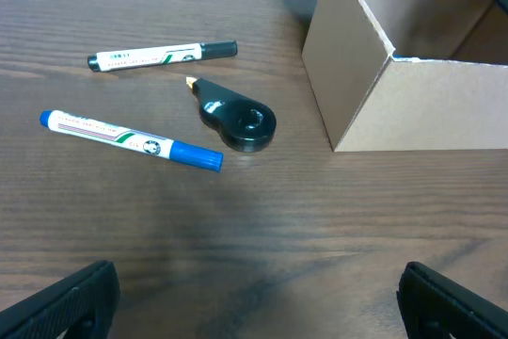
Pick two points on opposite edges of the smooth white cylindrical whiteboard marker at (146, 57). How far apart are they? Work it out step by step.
Physical size ≈ 13.9 cm
Endpoints: (87, 63), (236, 49)
Apparent size = √((236 - 87)² + (63 - 49)²) = 150 px
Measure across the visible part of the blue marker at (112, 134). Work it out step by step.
Physical size ≈ 14.0 cm
Endpoints: (40, 116), (221, 163)
Apparent size = √((221 - 40)² + (163 - 116)²) = 187 px
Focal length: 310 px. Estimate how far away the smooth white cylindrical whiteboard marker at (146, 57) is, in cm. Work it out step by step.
Depth = focal length · physical size / apparent size = 310 · 13.9 / 150 = 28.7 cm
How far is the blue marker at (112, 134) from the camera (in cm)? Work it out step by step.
Depth = focal length · physical size / apparent size = 310 · 14.0 / 187 = 23.2 cm
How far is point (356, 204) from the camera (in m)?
0.241
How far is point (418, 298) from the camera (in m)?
0.084
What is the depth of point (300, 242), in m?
0.216
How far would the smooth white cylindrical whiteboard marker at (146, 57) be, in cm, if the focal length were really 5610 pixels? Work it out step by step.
Depth = focal length · physical size / apparent size = 5610 · 13.9 / 150 = 519.9 cm
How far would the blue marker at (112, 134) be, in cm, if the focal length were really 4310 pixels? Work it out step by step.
Depth = focal length · physical size / apparent size = 4310 · 14.0 / 187 = 322.7 cm
